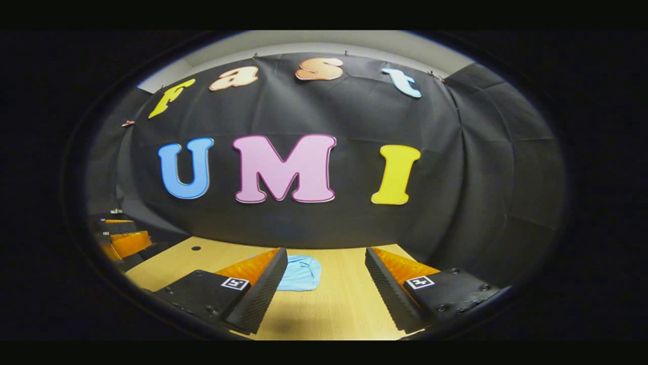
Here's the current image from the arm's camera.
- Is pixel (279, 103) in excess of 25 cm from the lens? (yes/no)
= yes
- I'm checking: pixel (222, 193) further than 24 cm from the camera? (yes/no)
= yes
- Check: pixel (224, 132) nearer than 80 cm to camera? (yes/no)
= yes
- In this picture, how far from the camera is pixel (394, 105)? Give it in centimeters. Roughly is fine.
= 41
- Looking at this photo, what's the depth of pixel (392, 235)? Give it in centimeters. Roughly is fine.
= 69
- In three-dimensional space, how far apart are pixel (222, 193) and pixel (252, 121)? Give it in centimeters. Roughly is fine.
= 33
